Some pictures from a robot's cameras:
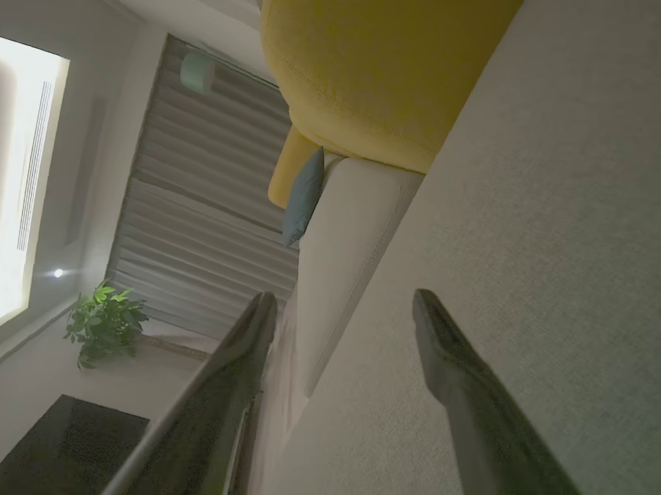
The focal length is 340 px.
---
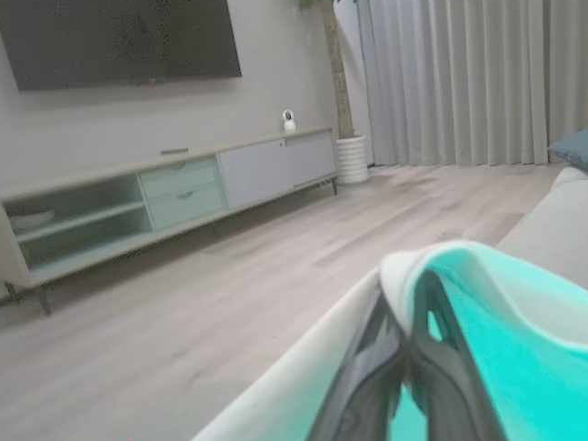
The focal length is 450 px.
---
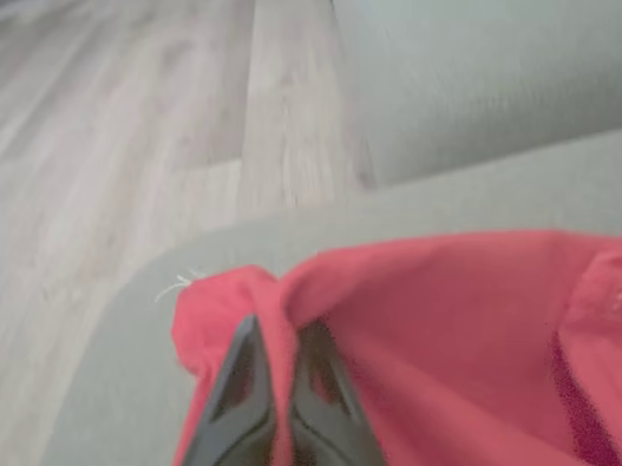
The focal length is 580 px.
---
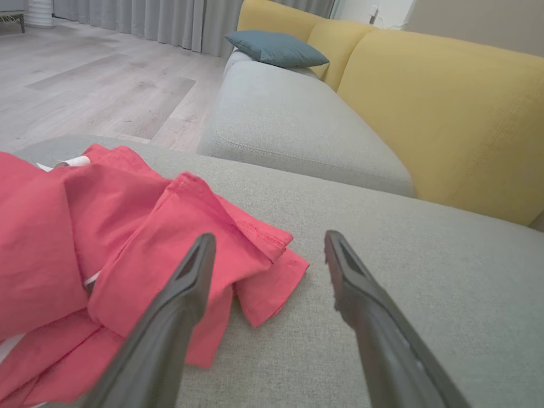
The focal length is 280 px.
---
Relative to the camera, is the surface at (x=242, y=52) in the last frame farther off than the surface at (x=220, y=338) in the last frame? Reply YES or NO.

YES

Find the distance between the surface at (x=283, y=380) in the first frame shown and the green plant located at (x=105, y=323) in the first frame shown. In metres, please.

1.90 metres

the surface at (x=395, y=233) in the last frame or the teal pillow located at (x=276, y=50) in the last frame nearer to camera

The surface at (x=395, y=233) in the last frame

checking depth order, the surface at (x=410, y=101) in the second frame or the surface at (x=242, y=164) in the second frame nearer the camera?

The surface at (x=242, y=164) in the second frame

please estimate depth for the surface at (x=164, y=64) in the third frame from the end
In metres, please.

2.66 metres

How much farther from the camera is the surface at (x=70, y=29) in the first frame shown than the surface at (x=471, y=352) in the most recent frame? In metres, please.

2.31 metres

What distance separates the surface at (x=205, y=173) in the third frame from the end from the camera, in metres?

2.54 metres

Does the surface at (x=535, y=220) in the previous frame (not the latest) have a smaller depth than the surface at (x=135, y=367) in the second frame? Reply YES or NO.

YES

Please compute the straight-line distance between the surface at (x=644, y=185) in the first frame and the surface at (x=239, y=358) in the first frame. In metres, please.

0.20 metres

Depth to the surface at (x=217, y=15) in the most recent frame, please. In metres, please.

3.16 metres

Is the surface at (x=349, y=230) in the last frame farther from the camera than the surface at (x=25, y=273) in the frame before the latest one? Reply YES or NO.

NO

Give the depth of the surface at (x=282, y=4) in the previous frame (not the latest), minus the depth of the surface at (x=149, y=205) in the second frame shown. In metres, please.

-0.35 metres

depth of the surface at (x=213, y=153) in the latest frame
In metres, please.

0.64 metres

